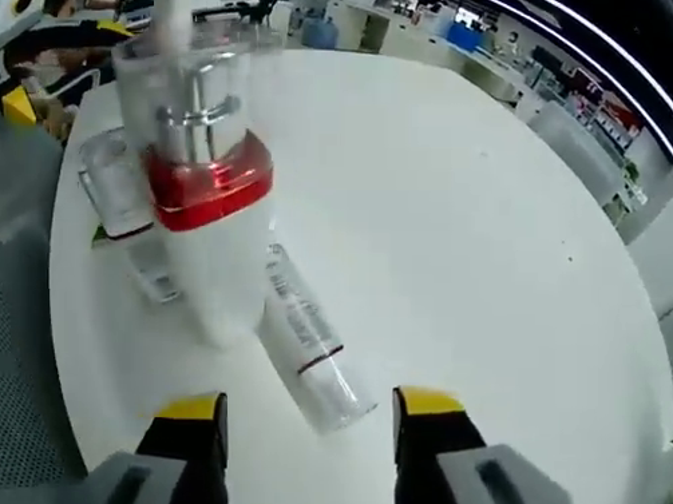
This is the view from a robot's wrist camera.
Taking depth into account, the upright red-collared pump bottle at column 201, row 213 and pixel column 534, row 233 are 0.411 m apart.
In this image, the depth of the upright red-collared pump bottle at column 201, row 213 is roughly 0.068 m.
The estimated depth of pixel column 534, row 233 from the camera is 0.328 m.
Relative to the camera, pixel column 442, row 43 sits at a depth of 1.880 m.
